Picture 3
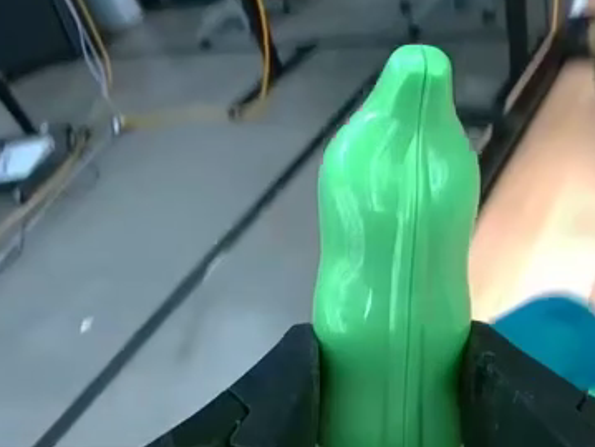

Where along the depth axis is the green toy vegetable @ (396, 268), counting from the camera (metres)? Close to 0.09 meters.
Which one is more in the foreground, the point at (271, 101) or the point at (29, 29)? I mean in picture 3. The point at (271, 101) is closest.
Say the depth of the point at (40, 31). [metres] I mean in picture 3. Estimated at 3.90 meters.
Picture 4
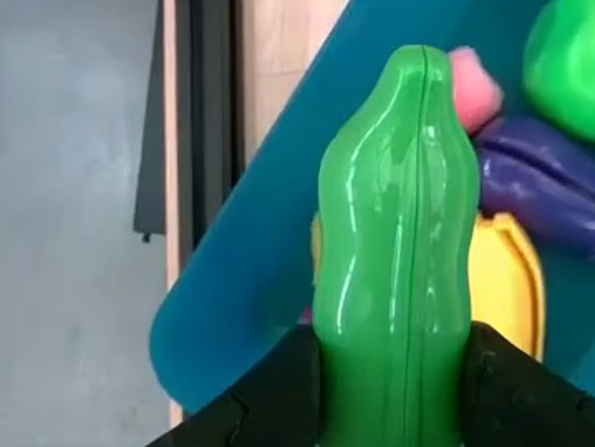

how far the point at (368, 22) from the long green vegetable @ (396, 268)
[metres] ~0.09 meters
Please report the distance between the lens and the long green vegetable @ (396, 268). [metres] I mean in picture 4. The long green vegetable @ (396, 268) sits about 0.09 meters away.
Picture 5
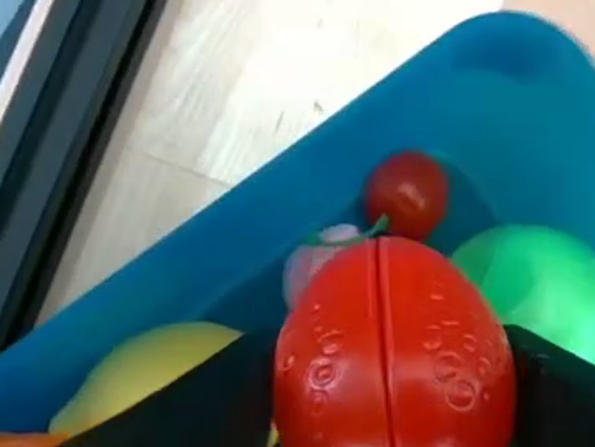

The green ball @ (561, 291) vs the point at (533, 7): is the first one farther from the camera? No
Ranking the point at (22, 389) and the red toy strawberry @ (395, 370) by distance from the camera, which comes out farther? Probably the point at (22, 389).
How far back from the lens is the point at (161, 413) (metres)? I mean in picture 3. The point at (161, 413) sits about 1.46 meters away.
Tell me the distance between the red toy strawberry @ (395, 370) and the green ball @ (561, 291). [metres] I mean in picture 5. approx 0.05 meters
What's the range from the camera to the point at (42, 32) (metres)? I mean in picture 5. 0.15 meters, roughly.
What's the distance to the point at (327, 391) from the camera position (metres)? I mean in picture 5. The point at (327, 391) sits about 0.08 meters away.
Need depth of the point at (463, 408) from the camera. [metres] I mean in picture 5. The depth is 0.08 meters.
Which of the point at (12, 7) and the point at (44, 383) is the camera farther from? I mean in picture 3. Farther: the point at (12, 7)
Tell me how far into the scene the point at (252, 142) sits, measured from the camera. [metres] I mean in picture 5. 0.17 meters or so.
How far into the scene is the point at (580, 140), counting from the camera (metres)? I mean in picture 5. I'd say 0.11 meters.
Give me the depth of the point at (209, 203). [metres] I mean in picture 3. The depth is 2.21 meters.
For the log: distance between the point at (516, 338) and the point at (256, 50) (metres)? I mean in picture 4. I'd say 0.15 meters.
